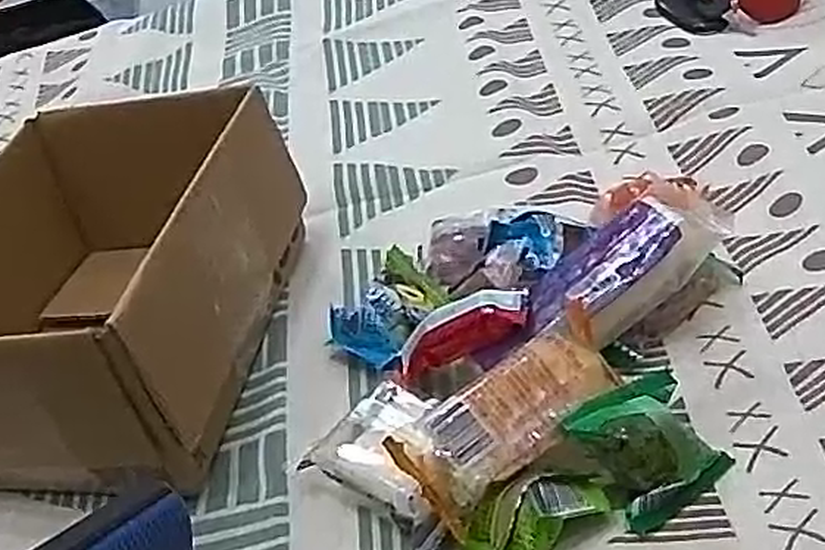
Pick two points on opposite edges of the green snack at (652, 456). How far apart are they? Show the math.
Actual span ≈ 5.4 cm
Edge pixels: (607, 393), (687, 504)
Apparent span = √((687 − 607)² + (504 − 393)²) = 137 px
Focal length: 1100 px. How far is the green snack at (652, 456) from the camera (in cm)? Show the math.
Distance from the camera = focal length × actual span ÷ apparent span = 1100 × 5.4 ÷ 137 = 43.4 cm
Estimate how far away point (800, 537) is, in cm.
39.3
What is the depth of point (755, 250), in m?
0.524
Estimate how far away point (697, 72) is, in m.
0.657
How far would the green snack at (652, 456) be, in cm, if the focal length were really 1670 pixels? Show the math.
Distance from the camera = focal length × actual span ÷ apparent span = 1670 × 5.4 ÷ 137 = 65.8 cm
